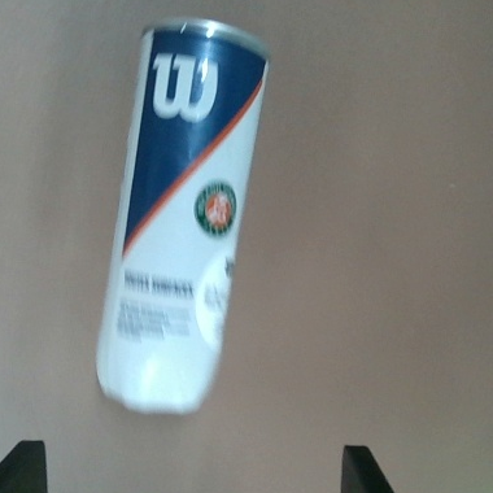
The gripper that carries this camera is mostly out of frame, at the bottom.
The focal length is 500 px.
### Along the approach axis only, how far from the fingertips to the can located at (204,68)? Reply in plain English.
That'd be 0.111 m.

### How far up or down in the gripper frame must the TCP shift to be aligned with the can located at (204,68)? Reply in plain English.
Should be 0.166 m up.

